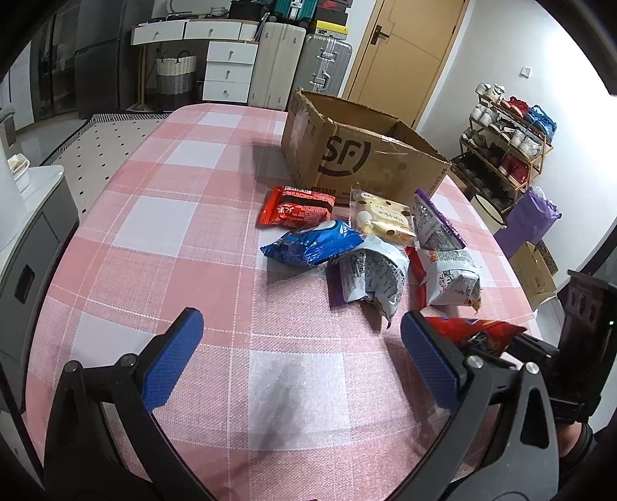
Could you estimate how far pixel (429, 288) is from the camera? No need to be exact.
26 cm
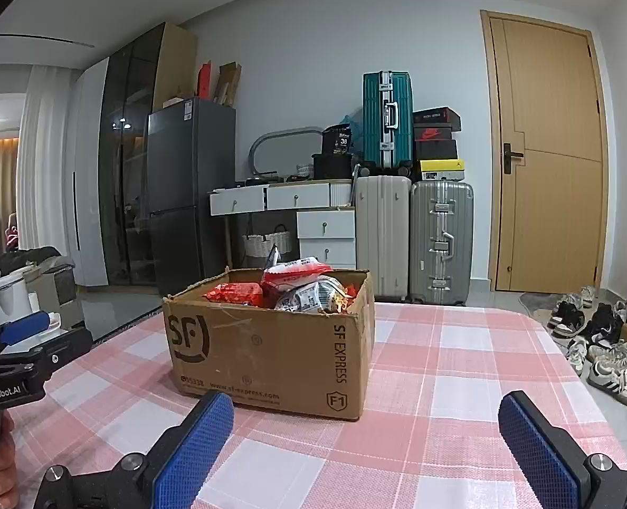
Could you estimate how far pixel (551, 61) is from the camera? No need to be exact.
196 cm
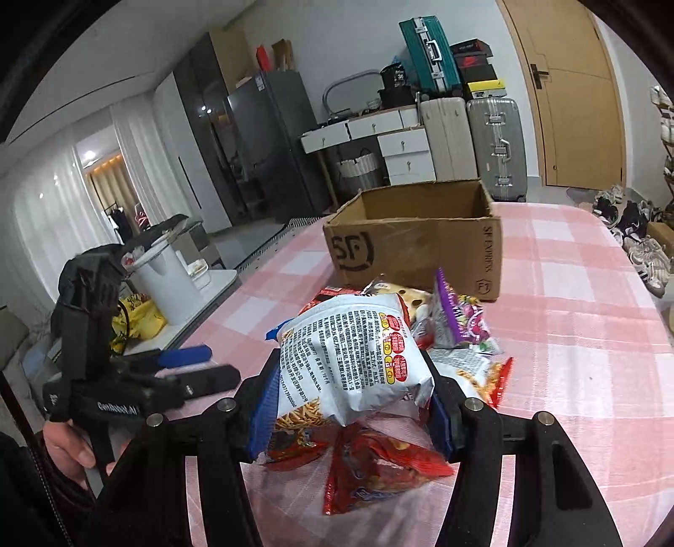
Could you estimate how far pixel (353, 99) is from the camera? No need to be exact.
211 cm
